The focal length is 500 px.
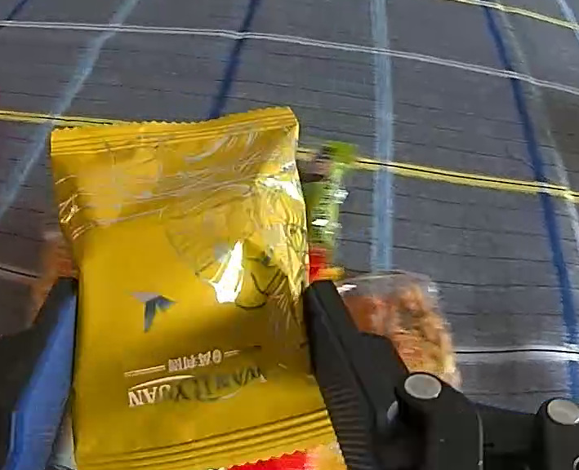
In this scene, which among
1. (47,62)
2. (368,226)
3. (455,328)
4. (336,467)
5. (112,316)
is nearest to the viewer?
(112,316)

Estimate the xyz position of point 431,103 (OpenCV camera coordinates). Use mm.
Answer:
(97, -83, 317)

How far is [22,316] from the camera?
21.3cm

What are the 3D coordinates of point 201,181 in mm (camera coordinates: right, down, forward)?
(-22, -13, 123)

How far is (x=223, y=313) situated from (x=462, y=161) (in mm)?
225

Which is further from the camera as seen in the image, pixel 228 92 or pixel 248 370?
pixel 228 92

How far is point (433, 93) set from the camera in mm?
323

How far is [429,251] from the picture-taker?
0.254 metres

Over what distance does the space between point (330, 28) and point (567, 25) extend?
9.78 inches

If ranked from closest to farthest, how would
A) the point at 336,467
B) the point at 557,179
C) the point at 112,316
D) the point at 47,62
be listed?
the point at 112,316
the point at 336,467
the point at 557,179
the point at 47,62

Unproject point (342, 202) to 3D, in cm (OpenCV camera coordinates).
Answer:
(2.8, -1.7, 26.6)

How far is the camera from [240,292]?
0.362ft

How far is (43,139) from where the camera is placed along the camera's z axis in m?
0.275

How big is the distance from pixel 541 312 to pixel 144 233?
0.211 meters

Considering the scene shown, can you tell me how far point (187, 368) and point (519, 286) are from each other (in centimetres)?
20.0

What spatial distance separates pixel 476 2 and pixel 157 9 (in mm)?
285

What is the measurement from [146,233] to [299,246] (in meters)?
0.036

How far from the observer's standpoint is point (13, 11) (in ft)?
1.161

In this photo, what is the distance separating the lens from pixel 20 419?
0.221 feet

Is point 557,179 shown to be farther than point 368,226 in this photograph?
Yes

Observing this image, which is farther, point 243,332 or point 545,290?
point 545,290

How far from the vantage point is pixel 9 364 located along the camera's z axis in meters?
0.077

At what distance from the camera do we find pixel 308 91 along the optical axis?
0.314 meters
